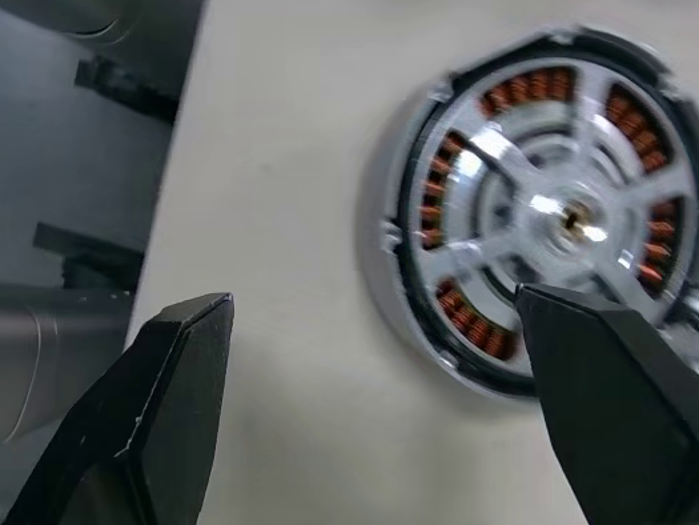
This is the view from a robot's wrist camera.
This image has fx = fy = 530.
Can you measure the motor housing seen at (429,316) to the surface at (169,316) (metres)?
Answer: My estimate is 0.077 m.
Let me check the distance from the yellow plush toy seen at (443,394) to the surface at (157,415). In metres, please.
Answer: This photo doesn't show any yellow plush toy.
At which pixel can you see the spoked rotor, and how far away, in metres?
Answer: (549,216), 0.139 m
